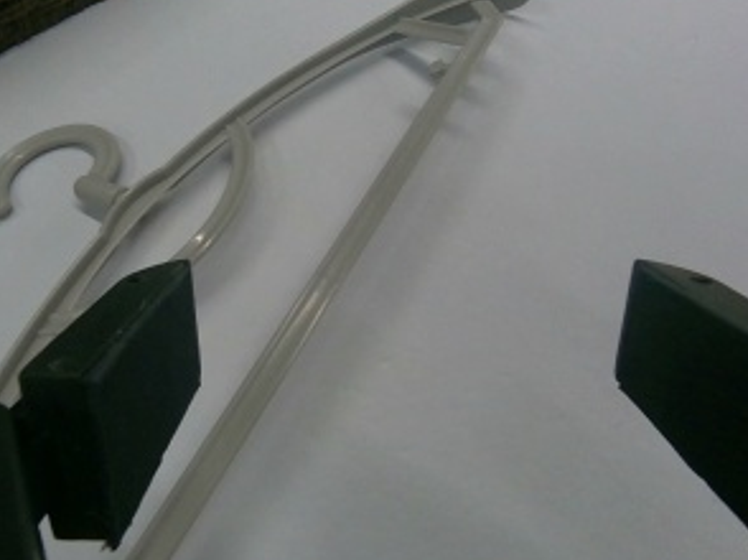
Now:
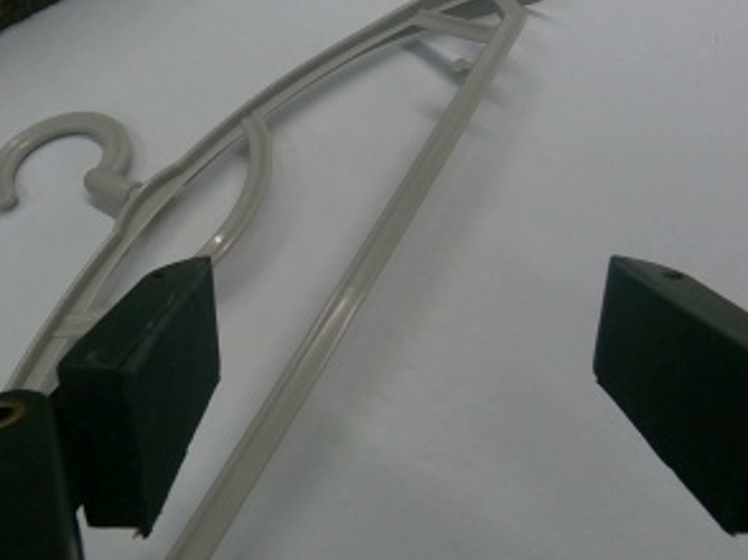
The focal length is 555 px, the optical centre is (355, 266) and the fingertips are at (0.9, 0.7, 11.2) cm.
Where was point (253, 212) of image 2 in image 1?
[233, 214]
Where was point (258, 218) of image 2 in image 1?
[239, 219]
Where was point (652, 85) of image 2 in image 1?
[633, 83]
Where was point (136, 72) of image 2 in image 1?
[128, 86]
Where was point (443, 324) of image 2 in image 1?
[421, 317]
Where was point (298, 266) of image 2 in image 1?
[277, 264]
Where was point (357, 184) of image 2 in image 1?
[337, 184]
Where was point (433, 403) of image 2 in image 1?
[411, 394]
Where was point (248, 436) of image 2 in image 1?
[220, 431]
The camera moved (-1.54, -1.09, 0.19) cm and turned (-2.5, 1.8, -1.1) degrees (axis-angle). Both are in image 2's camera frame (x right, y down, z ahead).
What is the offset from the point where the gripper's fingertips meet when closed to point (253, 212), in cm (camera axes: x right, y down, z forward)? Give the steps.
In image 1: (233, 214)
Lens distortion: small
Corrected for the turn = (233, 214) rotated by (2.5, -1.8, 1.1) degrees = (215, 186)
Shift in x = 215 - 253 = -38 px
Pixels from centre = 215 - 355 = -140 px
Depth = (focal length * move right - pixels from centre * move ahead) / shift = (555 * (-1.54) - (-140) * 0.19) / (-38) = (-854.7 - (-26.6)) / (-38) = -828.1 / (-38) = 21.8 cm
Right of the camera = (x - centre x) * depth / focal length = (253 - 355) * 21.8 / 555 = -4.0 cm
Down from the camera = (y - centre y) * depth / focal length = (212 - 266) * 21.8 / 555 = -2.1 cm
Offset = (right, down, depth) - fingertips = (-4.0, -2.1, 21.8) - (0.9, 0.7, 11.2) = (-4.9, -2.8, 10.6) cm
Between the fingers? no
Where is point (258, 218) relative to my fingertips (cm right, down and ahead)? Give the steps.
In image 1: (239, 219)
Lens distortion: small
Corrected for the turn = (239, 219) rotated by (2.5, -1.8, 1.1) degrees = (221, 192)
Shift in x = 221 - 258 = -37 px
Pixels from centre = 221 - 355 = -134 px
Depth = (focal length * move right - pixels from centre * move ahead) / shift = (555 * (-1.54) - (-134) * 0.19) / (-37) = (-854.7 - (-25.46)) / (-37) = -829.24 / (-37) = 22.4 cm
Right of the camera = (x - centre x) * depth / focal length = (258 - 355) * 22.4 / 555 = -3.9 cm
Down from the camera = (y - centre y) * depth / focal length = (218 - 266) * 22.4 / 555 = -1.9 cm
Offset = (right, down, depth) - fingertips = (-3.9, -1.9, 22.4) - (0.9, 0.7, 11.2) = (-4.8, -2.6, 11.2) cm
Between the fingers? no
